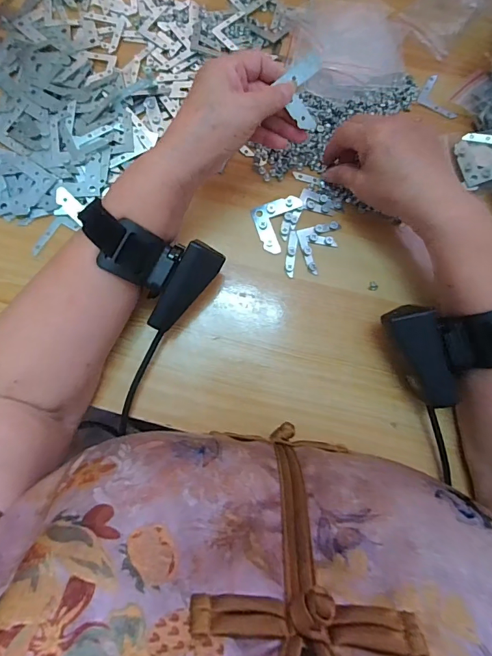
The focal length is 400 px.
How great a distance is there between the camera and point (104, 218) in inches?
9.81

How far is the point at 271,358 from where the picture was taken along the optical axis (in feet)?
1.125

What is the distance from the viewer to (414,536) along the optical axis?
0.684ft

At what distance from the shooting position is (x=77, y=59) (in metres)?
0.348

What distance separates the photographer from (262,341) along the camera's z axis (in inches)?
13.53

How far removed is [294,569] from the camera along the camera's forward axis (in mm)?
196

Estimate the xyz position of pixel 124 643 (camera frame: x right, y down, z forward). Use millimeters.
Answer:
(-42, 100, 163)

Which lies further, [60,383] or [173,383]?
[173,383]

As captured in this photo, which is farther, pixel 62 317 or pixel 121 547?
pixel 62 317

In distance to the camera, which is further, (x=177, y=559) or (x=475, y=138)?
(x=475, y=138)

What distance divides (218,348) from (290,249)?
4.10 inches

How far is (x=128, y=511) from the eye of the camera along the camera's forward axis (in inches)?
7.65

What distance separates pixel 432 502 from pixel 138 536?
0.140 meters

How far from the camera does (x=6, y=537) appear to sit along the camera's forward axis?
0.202 m

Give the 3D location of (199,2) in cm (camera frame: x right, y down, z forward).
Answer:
(-5.2, -35.8, 36.9)

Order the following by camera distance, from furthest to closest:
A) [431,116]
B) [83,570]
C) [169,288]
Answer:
[431,116] → [169,288] → [83,570]

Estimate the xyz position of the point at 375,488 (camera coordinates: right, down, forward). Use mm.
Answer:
(63, 73, 227)

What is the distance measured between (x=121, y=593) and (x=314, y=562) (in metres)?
0.079

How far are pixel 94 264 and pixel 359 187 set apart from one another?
211mm

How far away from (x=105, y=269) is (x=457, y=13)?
18.25 inches

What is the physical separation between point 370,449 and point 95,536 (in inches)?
8.82

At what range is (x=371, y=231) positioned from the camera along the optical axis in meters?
0.356

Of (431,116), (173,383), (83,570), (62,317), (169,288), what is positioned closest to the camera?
(83,570)
